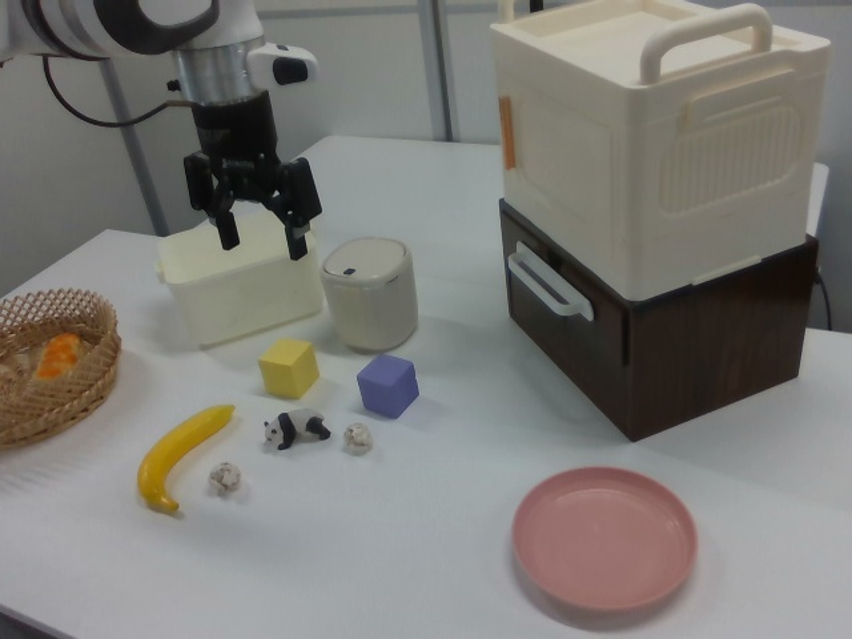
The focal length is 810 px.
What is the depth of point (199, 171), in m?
0.83
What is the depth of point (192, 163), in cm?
82.8
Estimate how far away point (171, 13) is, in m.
0.65
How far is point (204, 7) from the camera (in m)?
0.67
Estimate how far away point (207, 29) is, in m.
0.70
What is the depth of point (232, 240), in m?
0.87
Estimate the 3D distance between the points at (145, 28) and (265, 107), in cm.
15.3
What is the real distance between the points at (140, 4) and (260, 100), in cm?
16.5
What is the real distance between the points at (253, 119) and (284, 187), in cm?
8.0
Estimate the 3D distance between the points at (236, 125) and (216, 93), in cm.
3.5
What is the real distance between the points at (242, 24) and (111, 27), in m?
0.13
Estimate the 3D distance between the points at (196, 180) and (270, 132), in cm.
11.0
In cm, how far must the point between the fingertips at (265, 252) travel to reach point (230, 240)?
4.5
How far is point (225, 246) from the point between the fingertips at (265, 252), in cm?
4.6
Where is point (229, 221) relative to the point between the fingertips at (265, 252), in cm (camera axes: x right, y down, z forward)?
-4.0, -3.3, 0.8
